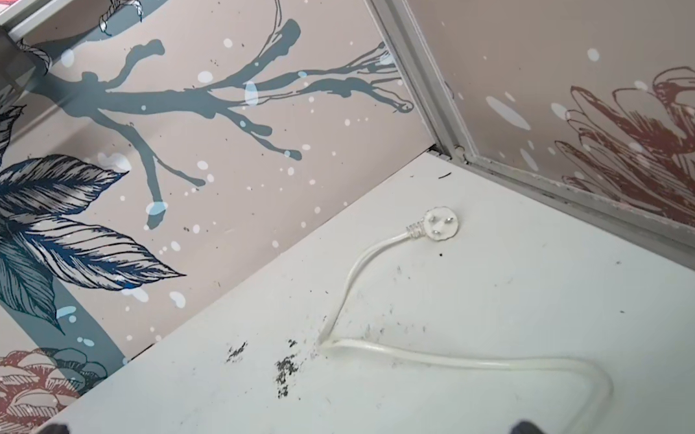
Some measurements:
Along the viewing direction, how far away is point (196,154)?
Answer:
By my estimate, point (196,154) is 585 millimeters from the camera.
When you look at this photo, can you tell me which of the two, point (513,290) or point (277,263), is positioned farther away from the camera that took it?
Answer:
Between point (513,290) and point (277,263), the greater distance from the camera belongs to point (277,263).
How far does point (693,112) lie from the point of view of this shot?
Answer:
From where the picture was taken, point (693,112) is about 312 millimeters away.
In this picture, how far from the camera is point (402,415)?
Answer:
Looking through the camera, point (402,415) is about 327 millimeters away.
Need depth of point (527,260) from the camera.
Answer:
The range from the camera to point (527,260) is 384 millimeters.
